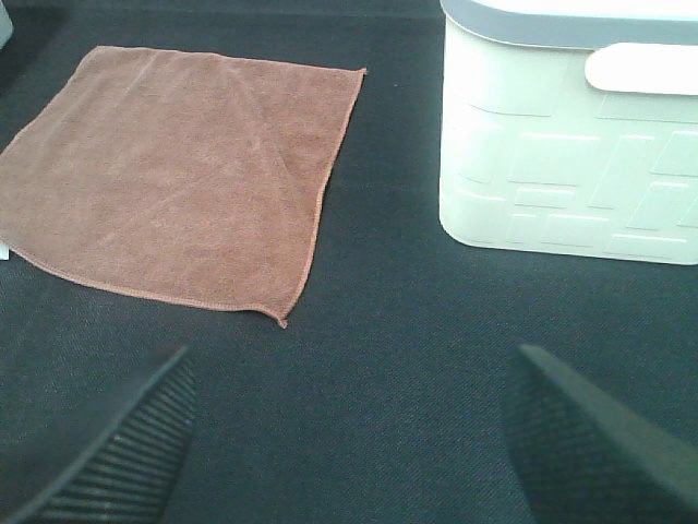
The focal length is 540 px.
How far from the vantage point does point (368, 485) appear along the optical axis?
32.8 cm

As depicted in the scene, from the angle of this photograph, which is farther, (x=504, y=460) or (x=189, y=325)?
(x=189, y=325)

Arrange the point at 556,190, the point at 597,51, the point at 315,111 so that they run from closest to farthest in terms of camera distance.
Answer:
the point at 597,51 → the point at 556,190 → the point at 315,111

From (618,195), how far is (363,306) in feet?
0.626

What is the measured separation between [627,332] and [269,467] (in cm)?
25.9

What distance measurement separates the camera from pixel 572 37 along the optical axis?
295mm

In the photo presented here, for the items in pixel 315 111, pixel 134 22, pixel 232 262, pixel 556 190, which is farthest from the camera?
pixel 134 22

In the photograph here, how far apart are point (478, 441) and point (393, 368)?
7.1 cm

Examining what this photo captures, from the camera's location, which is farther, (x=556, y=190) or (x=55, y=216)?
(x=55, y=216)

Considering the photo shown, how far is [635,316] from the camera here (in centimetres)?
39.3

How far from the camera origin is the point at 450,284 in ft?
1.362

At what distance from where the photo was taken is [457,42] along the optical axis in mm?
322

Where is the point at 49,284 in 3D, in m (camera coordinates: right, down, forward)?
(-0.233, 0.032, 0.428)

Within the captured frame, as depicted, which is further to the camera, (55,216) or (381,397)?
(55,216)

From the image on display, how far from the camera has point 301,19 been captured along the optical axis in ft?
2.151

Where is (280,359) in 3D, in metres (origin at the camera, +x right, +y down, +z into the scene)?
(-0.048, 0.082, 0.381)

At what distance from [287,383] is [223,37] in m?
0.440

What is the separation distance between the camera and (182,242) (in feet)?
1.473

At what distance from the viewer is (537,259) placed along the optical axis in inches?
16.80

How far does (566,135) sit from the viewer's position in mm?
336

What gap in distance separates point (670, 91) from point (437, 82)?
0.297 m

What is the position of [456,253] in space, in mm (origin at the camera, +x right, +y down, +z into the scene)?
(85, 9, 433)

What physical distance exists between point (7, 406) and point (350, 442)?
231mm
